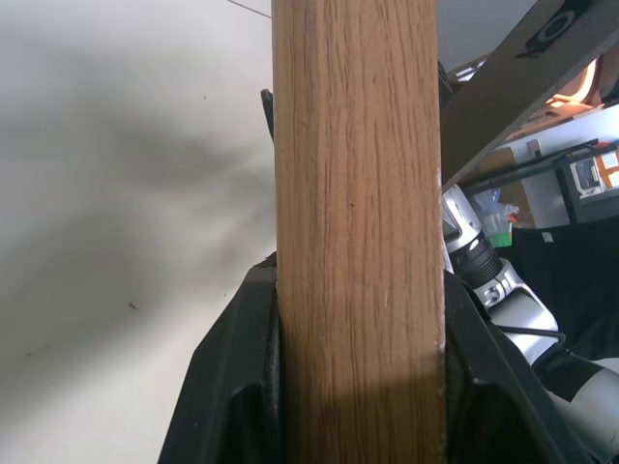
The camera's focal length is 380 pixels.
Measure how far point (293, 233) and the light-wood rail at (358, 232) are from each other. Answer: My estimate is 1.2 cm.
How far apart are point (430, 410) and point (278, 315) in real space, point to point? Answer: About 3.1 cm apart.
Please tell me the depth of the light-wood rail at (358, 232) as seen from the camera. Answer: Around 6.8 cm.
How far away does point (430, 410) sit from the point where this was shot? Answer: Approximately 6.4 cm.
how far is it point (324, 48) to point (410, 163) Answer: About 2.8 cm.
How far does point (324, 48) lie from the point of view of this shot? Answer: That's 7.3 cm.
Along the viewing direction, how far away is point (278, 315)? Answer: Depth: 7.2 cm.
